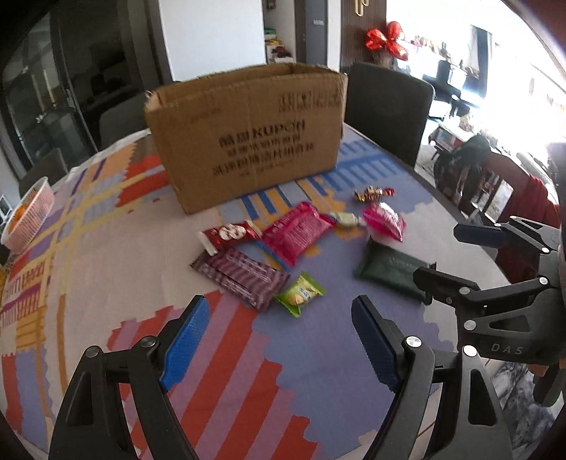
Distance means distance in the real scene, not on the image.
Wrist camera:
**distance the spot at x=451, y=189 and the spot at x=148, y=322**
approx 63.5 cm

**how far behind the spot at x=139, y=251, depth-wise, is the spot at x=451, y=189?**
15.7 cm more distance.

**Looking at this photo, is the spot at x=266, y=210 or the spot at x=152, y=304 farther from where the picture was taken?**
The spot at x=266, y=210 is more distant.

